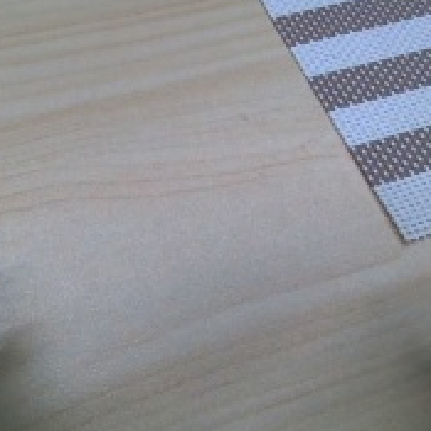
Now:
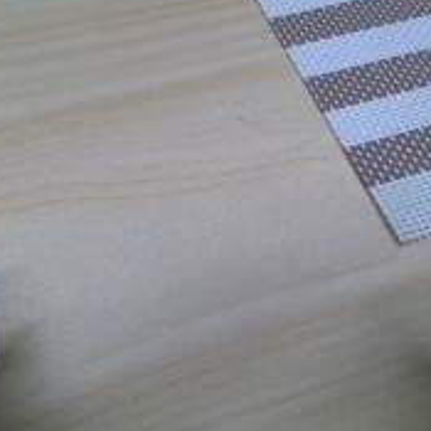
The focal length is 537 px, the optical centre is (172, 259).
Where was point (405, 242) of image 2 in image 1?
[409, 241]
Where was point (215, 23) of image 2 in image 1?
[218, 22]
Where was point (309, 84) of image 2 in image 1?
[313, 84]
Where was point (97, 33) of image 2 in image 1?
[100, 32]
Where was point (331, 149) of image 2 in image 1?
[335, 148]
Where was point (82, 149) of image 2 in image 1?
[86, 148]
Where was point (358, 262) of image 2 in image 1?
[363, 261]
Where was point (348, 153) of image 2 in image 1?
[353, 152]
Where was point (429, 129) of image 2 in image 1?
out of view
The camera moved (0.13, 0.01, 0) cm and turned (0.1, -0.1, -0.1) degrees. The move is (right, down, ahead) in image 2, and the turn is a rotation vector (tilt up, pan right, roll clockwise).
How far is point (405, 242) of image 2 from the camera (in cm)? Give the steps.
Match in image 1: (409, 241)
Lens distortion: small
Without the rotation = (409, 241) rotated by (-0.1, 0.1, 0.1) degrees = (410, 242)
Shift in x = 410 - 405 = 5 px, too small to triangulate
Depth by eye ≈ 11.2 cm
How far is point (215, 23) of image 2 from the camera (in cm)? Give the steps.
Match in image 1: (218, 22)
Lens distortion: small
Without the rotation = (218, 22) rotated by (-0.1, 0.1, 0.1) degrees = (219, 23)
Shift in x = 219 - 215 = 4 px, too small to triangulate
Depth by eye ≈ 14.3 cm
